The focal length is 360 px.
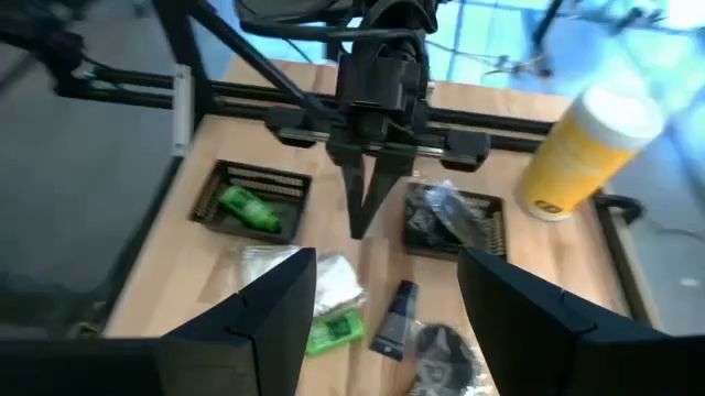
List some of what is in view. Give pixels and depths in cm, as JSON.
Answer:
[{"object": "dark blue tube", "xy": [393, 320], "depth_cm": 47.7}]

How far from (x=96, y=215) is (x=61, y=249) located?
17.3 centimetres

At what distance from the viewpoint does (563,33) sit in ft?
8.474

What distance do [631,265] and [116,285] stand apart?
76.5 cm

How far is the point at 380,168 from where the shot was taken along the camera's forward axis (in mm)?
288

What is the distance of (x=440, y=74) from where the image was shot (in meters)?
2.164

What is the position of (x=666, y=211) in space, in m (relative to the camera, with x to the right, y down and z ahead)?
(1.522, 0.066, 1.749)

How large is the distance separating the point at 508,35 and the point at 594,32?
716mm

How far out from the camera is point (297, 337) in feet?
0.274

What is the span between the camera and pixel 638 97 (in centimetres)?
47.2

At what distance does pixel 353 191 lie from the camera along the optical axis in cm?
29.2

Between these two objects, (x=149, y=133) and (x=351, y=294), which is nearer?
(x=351, y=294)

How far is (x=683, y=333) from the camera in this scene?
1.399m

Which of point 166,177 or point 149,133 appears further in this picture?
point 149,133

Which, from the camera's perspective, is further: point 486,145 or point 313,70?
point 313,70

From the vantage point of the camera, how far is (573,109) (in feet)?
1.598

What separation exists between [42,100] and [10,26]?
1.650 meters

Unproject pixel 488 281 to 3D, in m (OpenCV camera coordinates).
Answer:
(0.031, 0.020, 0.086)
